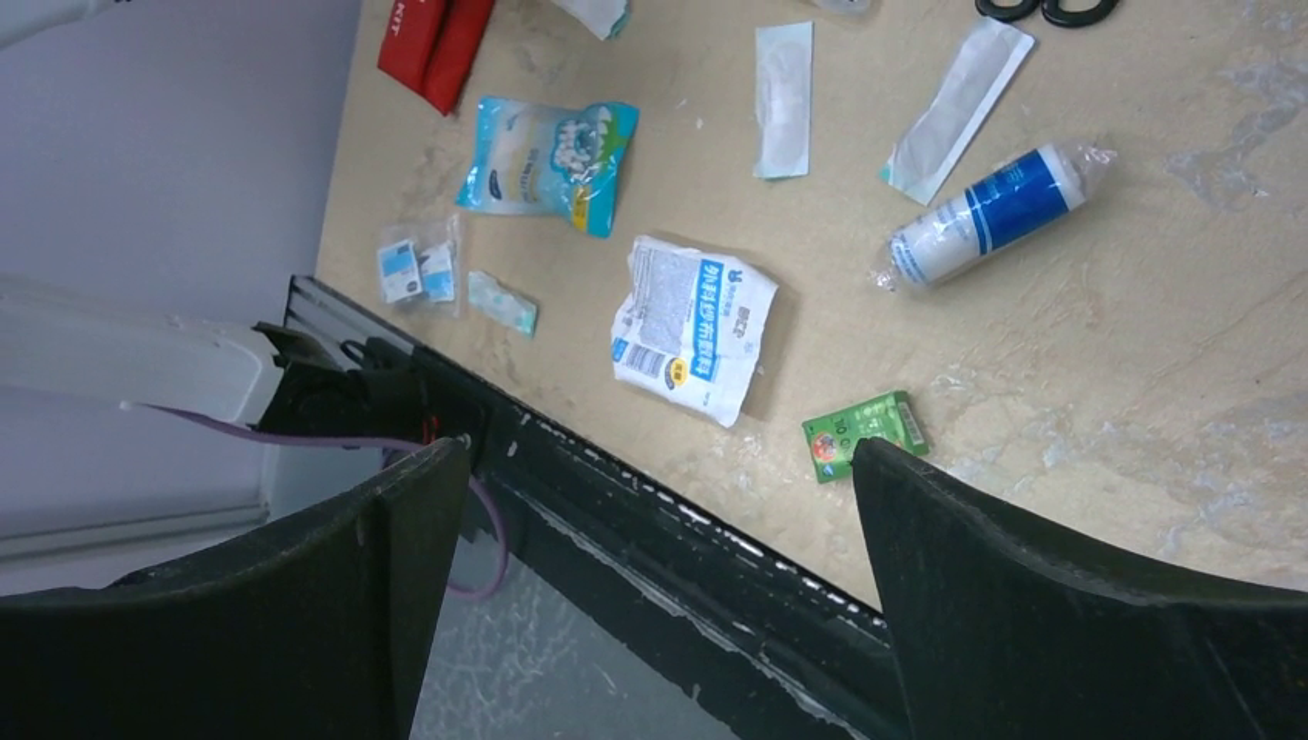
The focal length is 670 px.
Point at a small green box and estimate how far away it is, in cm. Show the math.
Location: (883, 420)
Endpoints: (810, 453), (916, 421)
Size in the image = √((916 − 810)² + (453 − 421)²) = 111 px
Physical size ≈ 5.8 cm
Distance from the camera = focal length × physical size / size in the image = 670 × 5.8 / 111 = 35.0 cm
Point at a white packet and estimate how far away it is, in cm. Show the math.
Location: (997, 47)
Endpoints: (937, 95), (980, 124)
Size in the image = √((980 − 937)² + (124 − 95)²) = 52 px
Physical size ≈ 2.6 cm
Distance from the camera = focal length × physical size / size in the image = 670 × 2.6 / 52 = 33.5 cm
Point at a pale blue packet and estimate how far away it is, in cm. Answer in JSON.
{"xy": [551, 150], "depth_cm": 48.6}
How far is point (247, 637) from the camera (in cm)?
7.1
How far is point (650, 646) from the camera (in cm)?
44.5
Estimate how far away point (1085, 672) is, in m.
0.067
